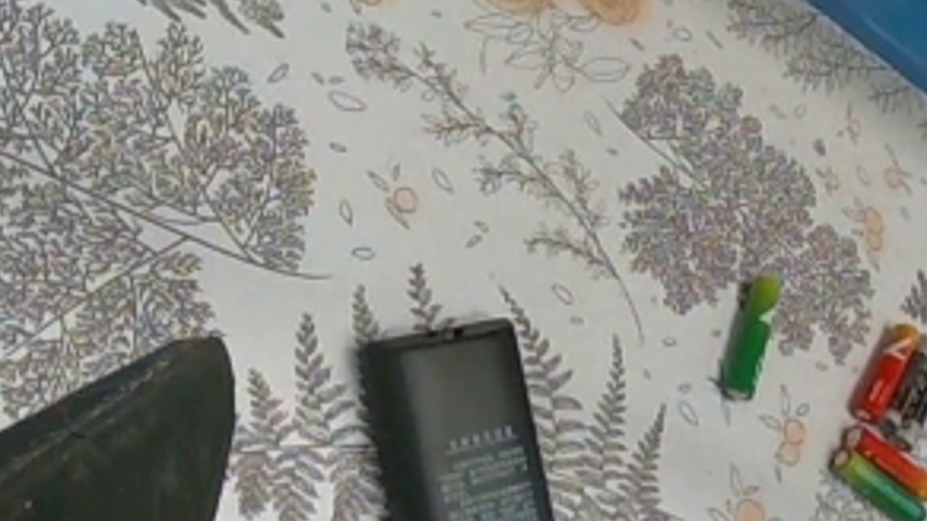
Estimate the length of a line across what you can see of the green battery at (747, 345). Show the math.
Real span ~ 4.6 cm
Opposite edges: (733, 400), (767, 274)
Span in pixels = sqrt((767 - 733)**2 + (400 - 274)**2) = 131 px
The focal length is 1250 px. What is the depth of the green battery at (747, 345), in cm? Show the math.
Depth = focal length * real span / span in pixels = 1250 * 4.6 / 131 = 43.9 cm
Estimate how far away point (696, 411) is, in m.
0.41
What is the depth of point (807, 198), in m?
0.46
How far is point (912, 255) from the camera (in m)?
0.49
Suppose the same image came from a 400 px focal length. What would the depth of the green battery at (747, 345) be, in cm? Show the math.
Depth = focal length * real span / span in pixels = 400 * 4.6 / 131 = 14.0 cm
